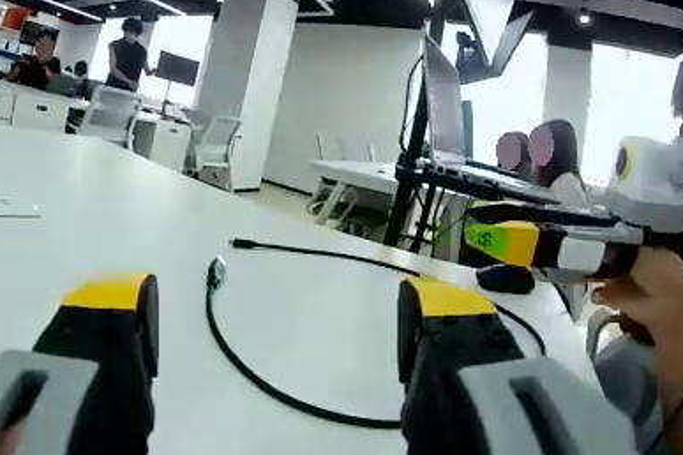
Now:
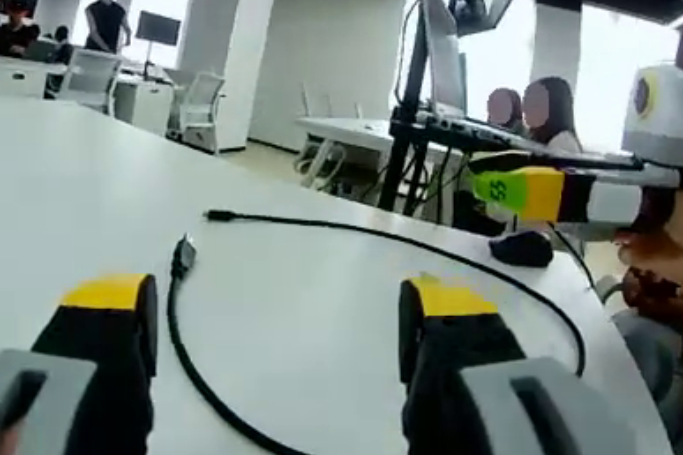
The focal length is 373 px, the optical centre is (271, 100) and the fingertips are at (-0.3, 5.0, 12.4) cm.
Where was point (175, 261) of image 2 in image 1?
[210, 275]
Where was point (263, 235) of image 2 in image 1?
[281, 262]
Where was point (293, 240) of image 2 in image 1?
[306, 268]
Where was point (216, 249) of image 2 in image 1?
[241, 272]
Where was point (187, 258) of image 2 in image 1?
[220, 273]
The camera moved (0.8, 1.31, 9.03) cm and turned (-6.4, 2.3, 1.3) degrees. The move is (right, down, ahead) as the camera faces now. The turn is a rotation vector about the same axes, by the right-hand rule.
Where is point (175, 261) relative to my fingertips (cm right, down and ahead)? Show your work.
Match in image 1: (210, 275)
Lens distortion: too large to triangulate
Depth by eye: about 25.8 cm
Right of the camera: about -7.3 cm
Down from the camera: about 12.3 cm
From the fingertips = (right, down, depth) - fingertips = (-7.3, 12.3, 25.8) - (-0.3, 5.0, 12.4) = (-7.0, 7.3, 13.4) cm
Would the fingertips close on that exact spot? no
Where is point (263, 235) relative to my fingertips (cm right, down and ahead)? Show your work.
Match in image 1: (281, 262)
Lens distortion: too large to triangulate
Depth by eye: about 37.3 cm
Right of the camera: about -0.8 cm
Down from the camera: about 14.2 cm
From the fingertips = (right, down, depth) - fingertips = (-0.8, 14.2, 37.3) - (-0.3, 5.0, 12.4) = (-0.5, 9.2, 24.9) cm
Would the fingertips close on that exact spot? no
